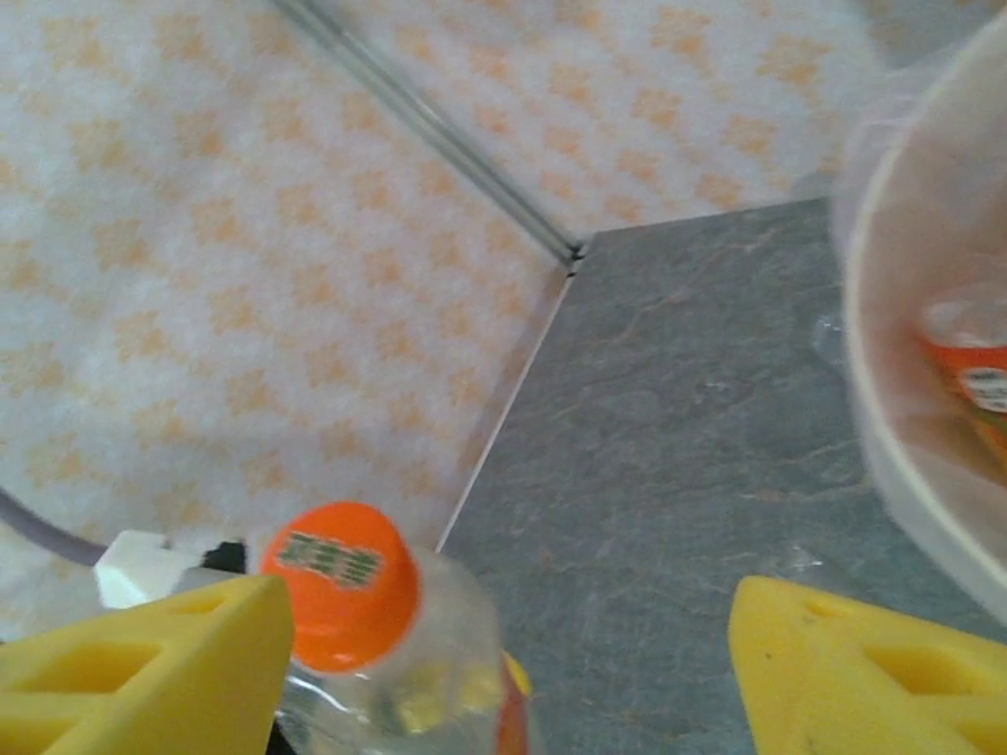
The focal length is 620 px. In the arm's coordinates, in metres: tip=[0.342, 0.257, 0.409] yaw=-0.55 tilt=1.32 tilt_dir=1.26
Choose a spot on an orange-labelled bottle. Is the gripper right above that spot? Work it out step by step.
Orange-labelled bottle: pixel (966, 370)
Going straight down, the gripper lands: below the picture
Error right in the picture ≈ 0.072 m
Error up in the picture ≈ 0.082 m
Picture right, in the arm's axes = (cos(yaw), sin(yaw)) = (cos(-0.55), sin(-0.55)) = (0.853, -0.523)
Picture up, in the arm's axes = (-sin(yaw), cos(yaw)) = (0.523, 0.853)
Move = error right · picture right + error up · picture up = 0.072 · (0.853, -0.523) + 0.082 · (0.523, 0.853) = (0.104, 0.032) m
New position = tip + move = (0.342, 0.257) + (0.104, 0.032) = (0.446, 0.289) m
Distance to move = √(0.104² + 0.032²) = 0.109 m
Lined up (within 0.02 m)? 0.109 ≥ 0.02, so no
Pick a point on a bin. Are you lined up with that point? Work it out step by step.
Bin: pixel (897, 394)
Going straight down, the gripper lands: below the picture
Error right in the picture ≈ 0.055 m
Error up in the picture ≈ 0.076 m
Picture right, in the arm's axes = (cos(yaw), sin(yaw)) = (cos(-0.55), sin(-0.55)) = (0.853, -0.523)
Picture up, in the arm's axes = (-sin(yaw), cos(yaw)) = (0.523, 0.853)
Move = error right · picture right + error up · picture up = 0.055 · (0.853, -0.523) + 0.076 · (0.523, 0.853) = (0.087, 0.036) m
New position = tip + move = (0.342, 0.257) + (0.087, 0.036) = (0.429, 0.293) m
Distance to move = √(0.087² + 0.036²) = 0.094 m
Lined up (within 0.02 m)? 0.094 ≥ 0.02, so no
